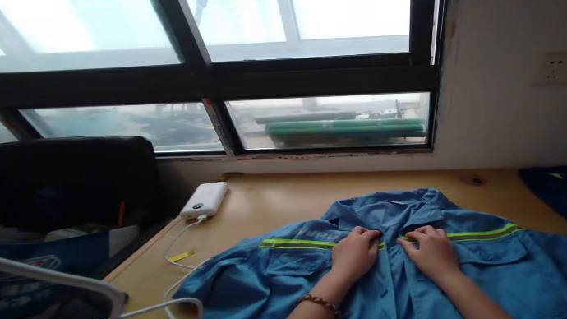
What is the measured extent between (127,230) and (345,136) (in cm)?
70.5

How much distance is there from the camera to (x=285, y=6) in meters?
1.06

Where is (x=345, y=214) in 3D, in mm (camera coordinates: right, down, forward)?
(125, 150, 514)

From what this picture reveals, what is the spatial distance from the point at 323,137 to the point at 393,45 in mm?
375

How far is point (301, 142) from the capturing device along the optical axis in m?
0.82

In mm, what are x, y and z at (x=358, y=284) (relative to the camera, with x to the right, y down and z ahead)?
(110, 249, 373)

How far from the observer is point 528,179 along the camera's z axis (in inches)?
19.94

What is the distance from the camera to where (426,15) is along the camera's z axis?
475 millimetres

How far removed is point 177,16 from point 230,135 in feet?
1.19

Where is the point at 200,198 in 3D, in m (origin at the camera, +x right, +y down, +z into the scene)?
(-0.186, 0.124, 0.719)

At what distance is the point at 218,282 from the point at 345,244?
193mm

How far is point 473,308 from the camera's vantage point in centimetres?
26.7

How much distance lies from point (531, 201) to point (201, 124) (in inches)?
44.05

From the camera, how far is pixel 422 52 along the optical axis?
0.52 metres

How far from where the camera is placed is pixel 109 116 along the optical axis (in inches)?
54.05

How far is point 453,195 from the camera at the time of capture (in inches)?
21.30

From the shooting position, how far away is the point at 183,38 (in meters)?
0.66
